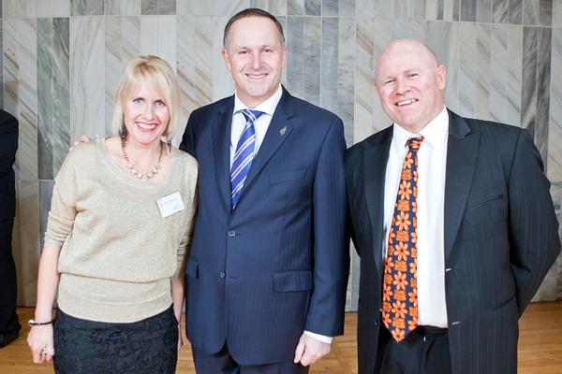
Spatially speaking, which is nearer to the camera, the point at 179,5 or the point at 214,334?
the point at 214,334

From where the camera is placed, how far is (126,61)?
15.3 feet

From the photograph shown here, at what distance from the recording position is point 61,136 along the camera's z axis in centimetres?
475

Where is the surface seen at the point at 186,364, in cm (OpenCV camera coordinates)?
(-61, 115, 363)

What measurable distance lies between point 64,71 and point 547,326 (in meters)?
4.50

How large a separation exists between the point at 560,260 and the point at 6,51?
5251 mm

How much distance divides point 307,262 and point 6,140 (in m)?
2.90

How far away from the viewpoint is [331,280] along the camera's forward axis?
1.94 meters

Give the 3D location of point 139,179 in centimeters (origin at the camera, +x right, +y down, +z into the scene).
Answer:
(-47, -2, 186)

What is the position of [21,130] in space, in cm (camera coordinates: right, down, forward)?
(-223, -49, 479)

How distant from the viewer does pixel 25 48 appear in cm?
472

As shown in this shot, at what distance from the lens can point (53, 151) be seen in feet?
15.7

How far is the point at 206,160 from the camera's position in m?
2.04

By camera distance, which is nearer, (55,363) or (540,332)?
(55,363)

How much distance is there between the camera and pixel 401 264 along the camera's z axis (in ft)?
5.87

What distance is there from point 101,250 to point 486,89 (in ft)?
13.3

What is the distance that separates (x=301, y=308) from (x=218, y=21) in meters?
3.25

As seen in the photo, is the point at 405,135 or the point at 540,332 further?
the point at 540,332

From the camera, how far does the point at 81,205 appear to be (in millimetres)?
1811

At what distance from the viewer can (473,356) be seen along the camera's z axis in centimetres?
173

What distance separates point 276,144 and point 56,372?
1.06m
